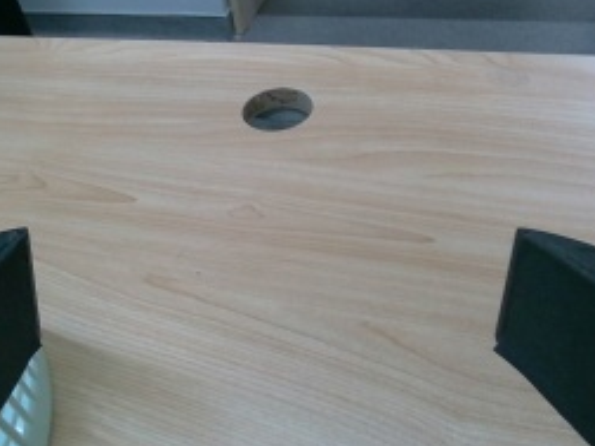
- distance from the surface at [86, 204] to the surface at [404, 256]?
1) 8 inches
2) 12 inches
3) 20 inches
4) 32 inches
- 1) 8 inches
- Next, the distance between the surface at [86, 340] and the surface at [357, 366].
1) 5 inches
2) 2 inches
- 1) 5 inches
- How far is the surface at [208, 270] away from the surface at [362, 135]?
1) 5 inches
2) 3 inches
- 1) 5 inches
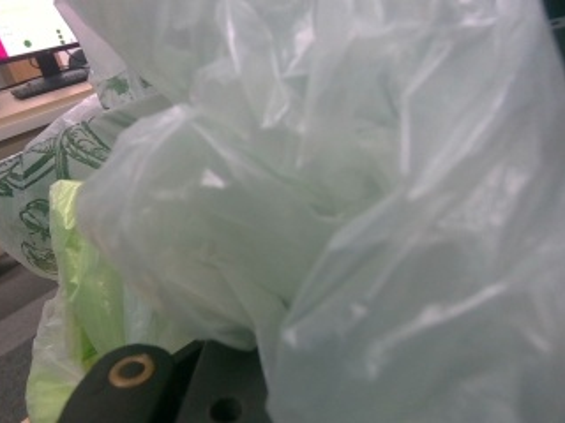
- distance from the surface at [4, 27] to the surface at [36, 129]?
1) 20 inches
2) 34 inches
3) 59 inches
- 1) 20 inches
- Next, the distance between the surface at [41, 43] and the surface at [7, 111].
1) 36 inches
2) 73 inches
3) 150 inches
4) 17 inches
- 4) 17 inches
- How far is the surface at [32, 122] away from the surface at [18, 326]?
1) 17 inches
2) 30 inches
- 2) 30 inches
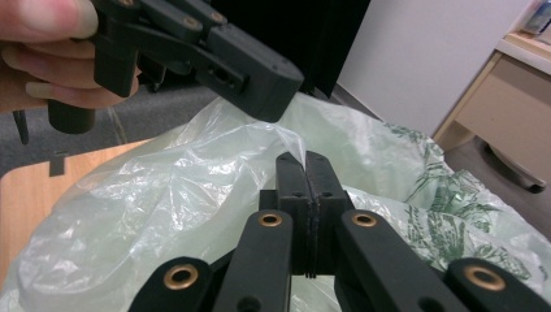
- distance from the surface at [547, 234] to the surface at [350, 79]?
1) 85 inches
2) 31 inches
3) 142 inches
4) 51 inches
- 4) 51 inches
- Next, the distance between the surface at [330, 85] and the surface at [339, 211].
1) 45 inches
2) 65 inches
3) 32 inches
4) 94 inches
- 2) 65 inches
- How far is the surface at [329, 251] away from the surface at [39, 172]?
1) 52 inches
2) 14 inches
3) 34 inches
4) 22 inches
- 4) 22 inches
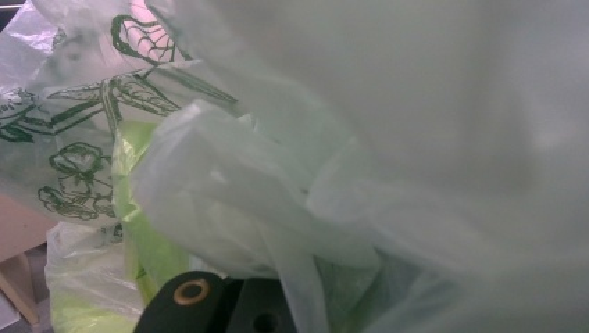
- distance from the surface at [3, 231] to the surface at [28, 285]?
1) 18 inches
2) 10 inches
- 1) 18 inches
